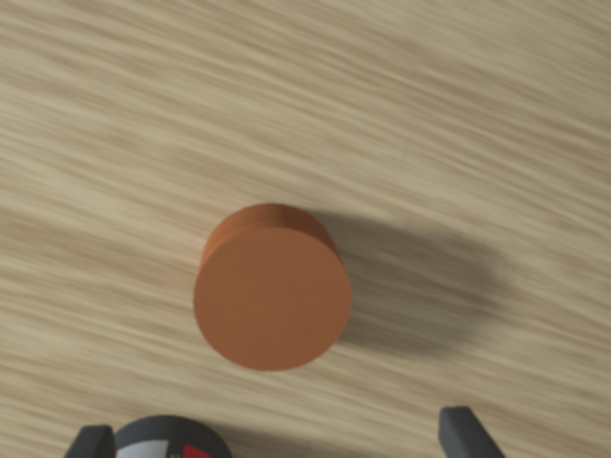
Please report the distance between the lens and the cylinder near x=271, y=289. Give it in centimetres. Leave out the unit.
17.5
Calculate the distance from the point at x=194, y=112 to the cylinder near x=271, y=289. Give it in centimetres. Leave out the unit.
6.1
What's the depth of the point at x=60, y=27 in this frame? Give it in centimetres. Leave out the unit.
17.1
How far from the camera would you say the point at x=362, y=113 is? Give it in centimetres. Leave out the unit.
18.8
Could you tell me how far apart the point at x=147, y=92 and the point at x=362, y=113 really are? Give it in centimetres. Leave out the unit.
6.9
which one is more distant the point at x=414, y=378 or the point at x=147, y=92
point at x=414, y=378
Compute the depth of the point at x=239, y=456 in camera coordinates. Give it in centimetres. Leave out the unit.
22.5
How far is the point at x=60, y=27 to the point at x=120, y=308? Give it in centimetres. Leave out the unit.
9.4
